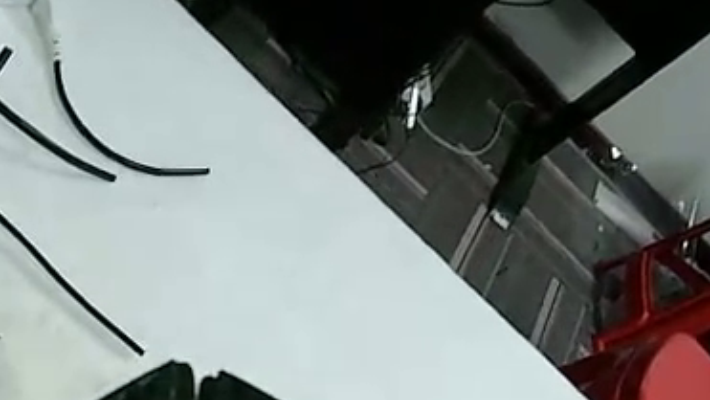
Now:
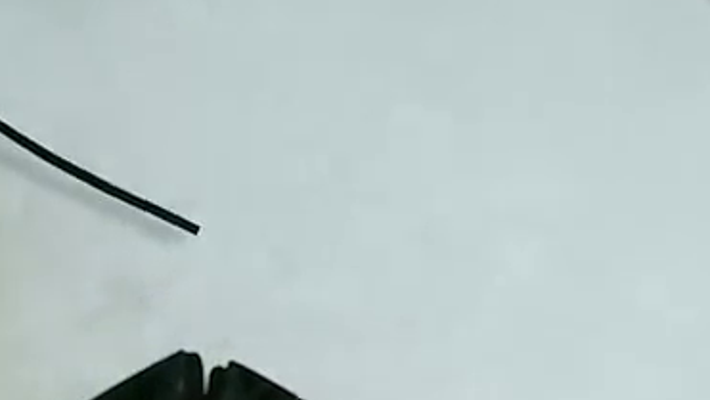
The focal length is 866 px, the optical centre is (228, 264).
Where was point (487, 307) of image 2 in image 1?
out of view
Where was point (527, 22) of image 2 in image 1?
[372, 286]
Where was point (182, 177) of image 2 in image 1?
[141, 318]
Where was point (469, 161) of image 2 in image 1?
[322, 360]
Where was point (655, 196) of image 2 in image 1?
out of view
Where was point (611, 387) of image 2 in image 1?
out of view
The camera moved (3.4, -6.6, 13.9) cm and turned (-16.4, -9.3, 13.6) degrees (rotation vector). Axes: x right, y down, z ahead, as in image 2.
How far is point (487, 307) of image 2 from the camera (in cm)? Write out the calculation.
Match in image 1: out of view, so can't triangulate
Depth ≈ 30.2 cm
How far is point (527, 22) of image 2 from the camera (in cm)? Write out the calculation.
Match in image 1: (372, 286)
Lens distortion: small
Without the rotation = (372, 286) rotated by (16.4, 9.3, -13.6) degrees = (501, -26)
Disparity in y = -26 - 22 = -48 px
Pixels from centre = -26 - 264 = -290 px
Depth = (focal length × move down - pixels from centre × move ahead) / disparity = (866 × (-6.6) - (-290) × 13.9) / (-48) = (-5715.6 - (-4031)) / (-48) = -1684.6 / (-48) = 35.1 cm
